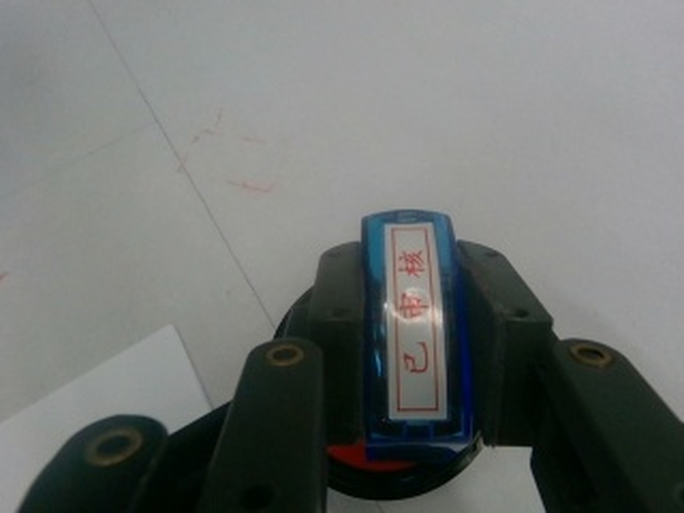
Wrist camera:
does the blue stamp seen at <413, 353> sit closer to the lens than the spot at <514, 165> does
a: No
b: Yes
Answer: b
How far off is the spot at <680, 323> from the blue stamp seen at <413, 353>?
a: 509 millimetres
b: 240 millimetres
c: 53 millimetres
d: 113 millimetres
Answer: d
Distance from camera to the spot at <680, 323>: does it exceed 210 millimetres?
a: No
b: Yes
Answer: a
How far away from the viewer does the spot at <204, 255> sit?
a: 82 millimetres
b: 175 millimetres
c: 804 millimetres
d: 375 millimetres
Answer: b
Tell me the distance from the viewpoint to the spot at <302, 268>.
a: 86 millimetres
b: 168 millimetres
Answer: b
